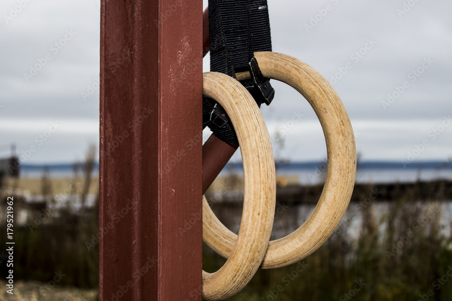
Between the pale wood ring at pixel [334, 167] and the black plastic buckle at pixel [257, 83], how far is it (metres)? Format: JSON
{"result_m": 0.128}
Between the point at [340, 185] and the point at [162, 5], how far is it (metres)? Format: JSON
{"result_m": 0.256}
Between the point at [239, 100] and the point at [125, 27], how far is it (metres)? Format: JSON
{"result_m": 0.160}
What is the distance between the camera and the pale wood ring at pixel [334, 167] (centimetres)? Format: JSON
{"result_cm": 57.5}
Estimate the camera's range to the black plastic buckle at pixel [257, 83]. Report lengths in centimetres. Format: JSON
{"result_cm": 62.3}
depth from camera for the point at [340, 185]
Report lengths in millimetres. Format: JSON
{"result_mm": 571}
